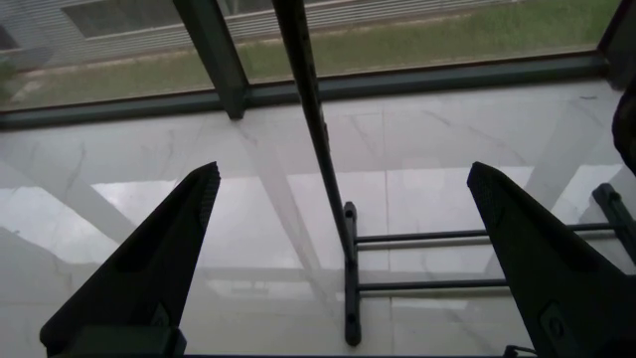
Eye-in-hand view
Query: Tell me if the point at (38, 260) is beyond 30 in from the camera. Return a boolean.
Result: true
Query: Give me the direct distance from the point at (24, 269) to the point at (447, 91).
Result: approx. 1788 mm
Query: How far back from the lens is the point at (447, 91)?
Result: approx. 1402 mm
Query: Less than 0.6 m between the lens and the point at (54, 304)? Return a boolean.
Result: false
